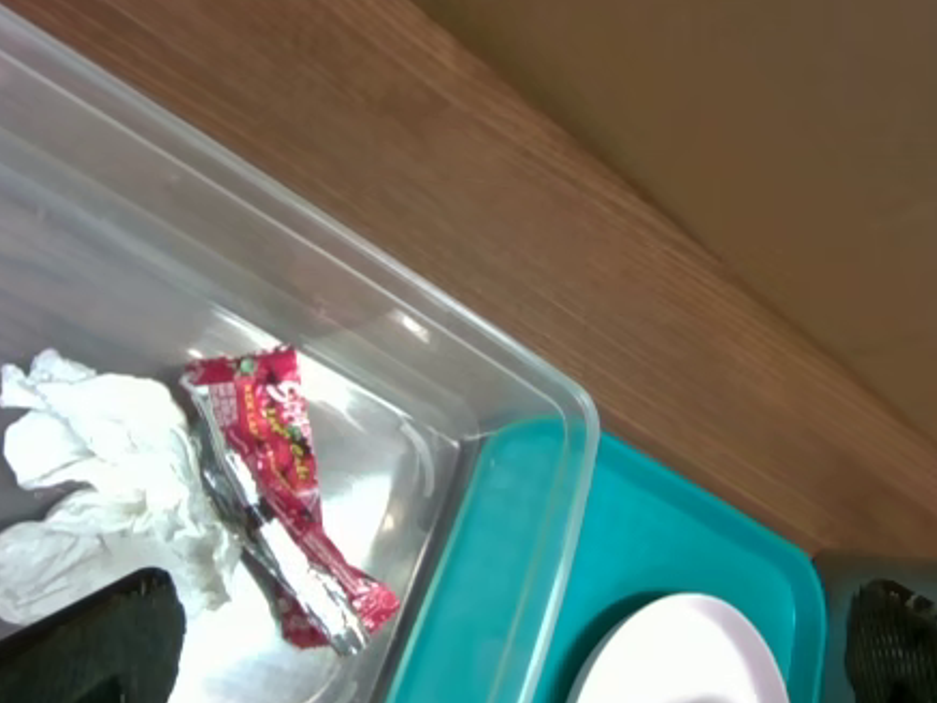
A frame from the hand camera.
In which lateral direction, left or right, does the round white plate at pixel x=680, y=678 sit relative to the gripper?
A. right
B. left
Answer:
A.
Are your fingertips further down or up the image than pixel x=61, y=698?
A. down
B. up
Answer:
B.
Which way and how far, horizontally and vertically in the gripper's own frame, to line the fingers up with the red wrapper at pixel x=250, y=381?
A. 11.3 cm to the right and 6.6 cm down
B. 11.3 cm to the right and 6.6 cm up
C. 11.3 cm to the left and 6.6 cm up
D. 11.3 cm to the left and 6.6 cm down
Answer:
D.
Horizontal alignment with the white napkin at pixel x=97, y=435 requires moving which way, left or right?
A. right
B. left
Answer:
B.
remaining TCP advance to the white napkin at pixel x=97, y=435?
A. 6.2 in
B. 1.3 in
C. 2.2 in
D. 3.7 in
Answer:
A.
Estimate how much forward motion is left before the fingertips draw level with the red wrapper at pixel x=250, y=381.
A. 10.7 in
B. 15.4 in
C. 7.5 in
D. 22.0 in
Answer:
C.
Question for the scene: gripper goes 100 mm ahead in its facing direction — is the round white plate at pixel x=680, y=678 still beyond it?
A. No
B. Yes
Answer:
B.
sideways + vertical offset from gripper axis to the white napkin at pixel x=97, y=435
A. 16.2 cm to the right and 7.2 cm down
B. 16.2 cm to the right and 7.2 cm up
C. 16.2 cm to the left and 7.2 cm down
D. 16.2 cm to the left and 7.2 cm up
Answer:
C.
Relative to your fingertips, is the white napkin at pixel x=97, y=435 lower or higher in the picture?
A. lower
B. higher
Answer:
B.
